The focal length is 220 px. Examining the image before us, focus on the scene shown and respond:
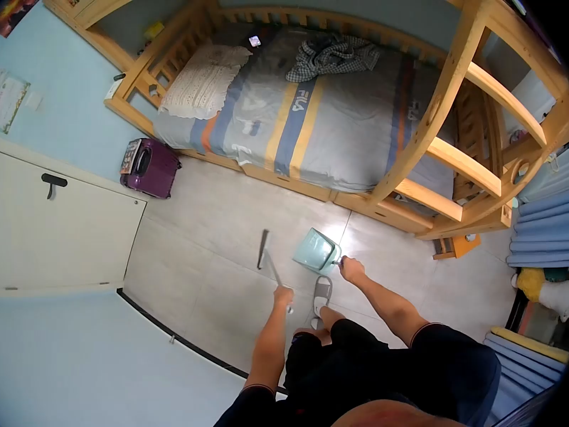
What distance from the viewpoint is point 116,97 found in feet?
2.84

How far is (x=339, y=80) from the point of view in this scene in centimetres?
116.0

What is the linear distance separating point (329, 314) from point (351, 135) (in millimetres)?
936

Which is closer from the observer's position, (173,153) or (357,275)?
(357,275)

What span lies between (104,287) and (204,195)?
48.64 inches

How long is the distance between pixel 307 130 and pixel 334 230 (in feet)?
2.17

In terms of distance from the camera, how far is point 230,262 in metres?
1.46

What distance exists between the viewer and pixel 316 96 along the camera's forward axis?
1.15 m

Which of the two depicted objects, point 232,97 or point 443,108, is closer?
point 443,108

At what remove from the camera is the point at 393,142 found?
1018mm

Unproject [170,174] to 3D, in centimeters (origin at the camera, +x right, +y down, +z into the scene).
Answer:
(-93.4, -33.4, 161.7)

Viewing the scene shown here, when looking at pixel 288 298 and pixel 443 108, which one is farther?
pixel 288 298

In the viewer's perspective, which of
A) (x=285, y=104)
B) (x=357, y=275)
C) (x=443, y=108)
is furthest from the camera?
(x=285, y=104)

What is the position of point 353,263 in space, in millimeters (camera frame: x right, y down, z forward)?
(233, 164, 690)

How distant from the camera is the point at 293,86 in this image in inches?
46.34

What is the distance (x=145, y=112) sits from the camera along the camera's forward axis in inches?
45.33

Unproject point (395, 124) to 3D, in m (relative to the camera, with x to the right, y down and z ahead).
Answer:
(0.629, -0.491, 1.036)

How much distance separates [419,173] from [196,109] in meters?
1.37

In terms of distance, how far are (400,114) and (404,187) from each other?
0.61m

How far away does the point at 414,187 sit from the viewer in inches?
29.05

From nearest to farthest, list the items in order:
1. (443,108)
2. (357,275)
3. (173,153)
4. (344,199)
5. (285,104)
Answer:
(443,108)
(357,275)
(285,104)
(344,199)
(173,153)

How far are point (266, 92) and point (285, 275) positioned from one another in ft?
3.80

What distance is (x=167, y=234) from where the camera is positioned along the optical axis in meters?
1.55
